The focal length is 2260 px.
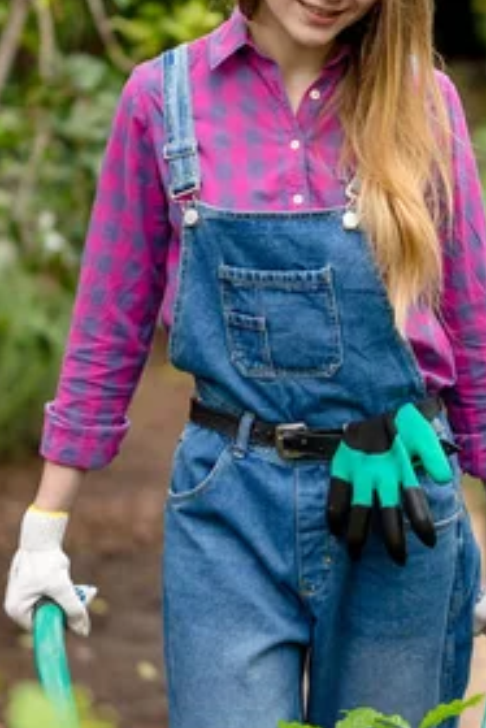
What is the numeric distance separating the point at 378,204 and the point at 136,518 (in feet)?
13.7

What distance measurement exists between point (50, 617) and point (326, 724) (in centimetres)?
42

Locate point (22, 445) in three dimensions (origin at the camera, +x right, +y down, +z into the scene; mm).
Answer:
(-667, 247, 6870)

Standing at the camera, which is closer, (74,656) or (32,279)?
(74,656)

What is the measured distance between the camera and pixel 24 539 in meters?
2.42

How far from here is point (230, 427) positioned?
242cm

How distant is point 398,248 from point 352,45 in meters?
0.27

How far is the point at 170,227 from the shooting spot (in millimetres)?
2492

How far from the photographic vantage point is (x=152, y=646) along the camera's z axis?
5185 mm

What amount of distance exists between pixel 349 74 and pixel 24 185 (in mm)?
2562

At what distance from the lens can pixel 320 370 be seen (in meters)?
2.38

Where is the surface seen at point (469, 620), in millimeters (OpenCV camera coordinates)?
(259, 293, 2593)

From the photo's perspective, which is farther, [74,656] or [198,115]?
[74,656]

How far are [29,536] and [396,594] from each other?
402 millimetres

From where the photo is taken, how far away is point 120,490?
6850 mm

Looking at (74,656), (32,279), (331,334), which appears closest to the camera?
(331,334)

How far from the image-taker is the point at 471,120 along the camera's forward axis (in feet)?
41.5

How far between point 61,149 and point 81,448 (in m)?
2.83

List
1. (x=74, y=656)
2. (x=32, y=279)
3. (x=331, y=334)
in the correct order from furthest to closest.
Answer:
1. (x=32, y=279)
2. (x=74, y=656)
3. (x=331, y=334)

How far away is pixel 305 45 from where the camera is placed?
97.8 inches

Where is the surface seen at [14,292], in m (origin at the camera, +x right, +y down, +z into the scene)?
(-0.62, -0.19, 6.10)

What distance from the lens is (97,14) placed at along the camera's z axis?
178 inches
